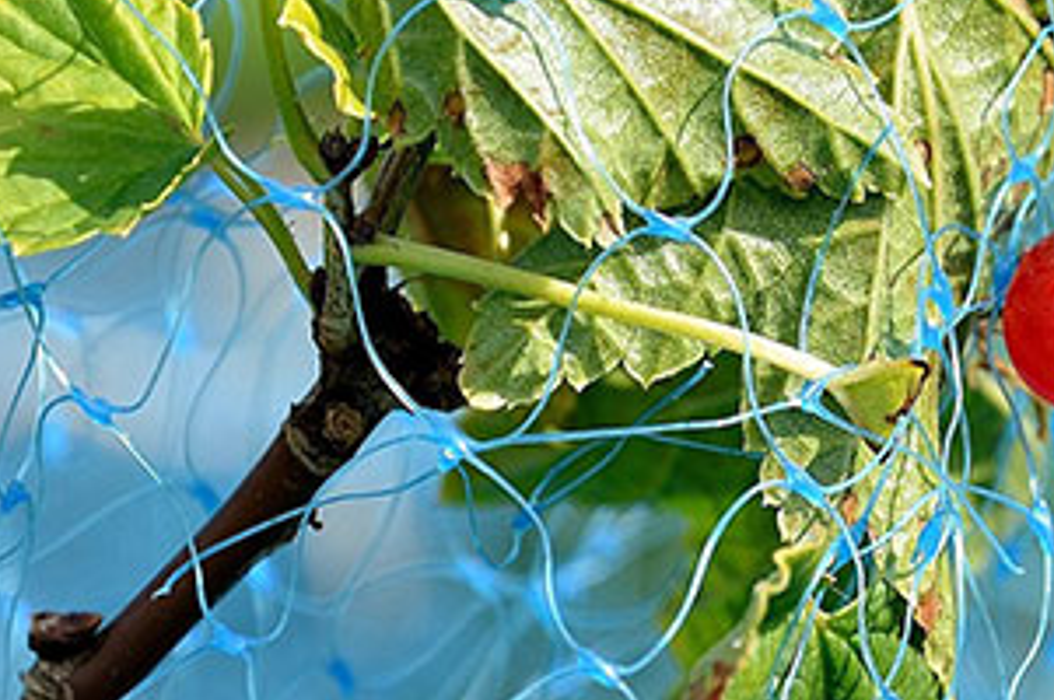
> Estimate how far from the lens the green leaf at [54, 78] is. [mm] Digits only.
200
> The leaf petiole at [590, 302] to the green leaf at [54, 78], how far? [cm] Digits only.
3.0
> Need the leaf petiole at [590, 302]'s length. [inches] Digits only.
1.0
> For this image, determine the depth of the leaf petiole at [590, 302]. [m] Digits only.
0.196
